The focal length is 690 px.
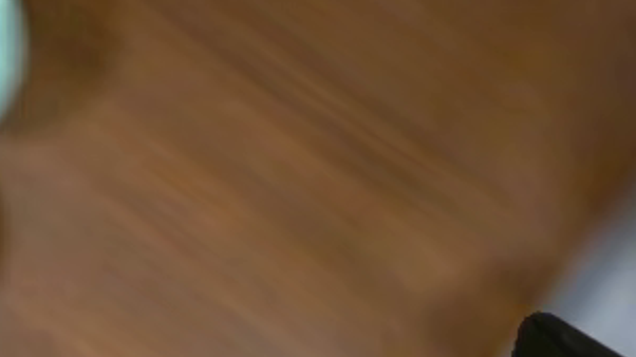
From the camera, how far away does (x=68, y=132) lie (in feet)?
1.214

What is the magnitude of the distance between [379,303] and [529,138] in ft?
0.415

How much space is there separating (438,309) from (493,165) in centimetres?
8.7

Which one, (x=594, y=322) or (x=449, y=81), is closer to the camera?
(x=449, y=81)

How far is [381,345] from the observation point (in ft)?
1.335

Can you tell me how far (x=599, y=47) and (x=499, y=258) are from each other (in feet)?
0.436

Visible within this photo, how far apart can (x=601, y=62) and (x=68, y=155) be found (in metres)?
0.306

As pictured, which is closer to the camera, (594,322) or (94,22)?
(94,22)

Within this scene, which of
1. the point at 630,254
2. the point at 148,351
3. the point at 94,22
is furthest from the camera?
the point at 630,254

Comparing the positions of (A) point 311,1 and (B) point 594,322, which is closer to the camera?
(A) point 311,1

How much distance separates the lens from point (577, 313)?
1.376ft

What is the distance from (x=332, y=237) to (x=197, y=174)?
0.276ft

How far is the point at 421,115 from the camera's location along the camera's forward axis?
0.395 m

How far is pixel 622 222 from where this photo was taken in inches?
16.42

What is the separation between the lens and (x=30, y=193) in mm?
371

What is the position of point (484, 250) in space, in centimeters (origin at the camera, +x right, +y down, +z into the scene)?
(9.3, 4.0, 40.8)

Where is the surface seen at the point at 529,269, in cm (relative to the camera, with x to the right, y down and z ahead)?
(11.9, 5.0, 41.3)

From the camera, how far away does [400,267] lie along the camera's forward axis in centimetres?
40.3

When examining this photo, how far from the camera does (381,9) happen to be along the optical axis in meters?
0.385

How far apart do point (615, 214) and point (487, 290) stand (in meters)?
0.086

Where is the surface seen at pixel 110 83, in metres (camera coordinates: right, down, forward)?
(-0.116, -0.053, 0.370)

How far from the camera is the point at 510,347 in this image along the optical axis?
1.366 feet

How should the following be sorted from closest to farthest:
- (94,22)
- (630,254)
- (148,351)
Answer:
(94,22), (148,351), (630,254)
